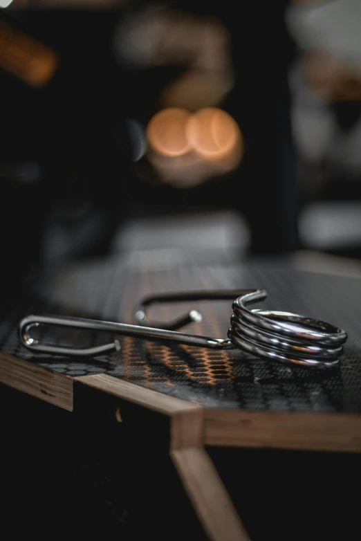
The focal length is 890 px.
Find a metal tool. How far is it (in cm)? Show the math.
Pixel: (240, 333)
Edge pixels: (21, 325), (345, 336)
Size in pixels = sqrt((345 - 21)^2 + (336 - 325)^2) = 324 px
Actual size: about 14.5 cm
Distance = focal length * actual size / size in pixels = 890 * 14.5 / 324 = 39.8 cm
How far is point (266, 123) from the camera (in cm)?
59.5
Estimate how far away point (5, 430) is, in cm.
41.4
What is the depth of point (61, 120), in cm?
59.5
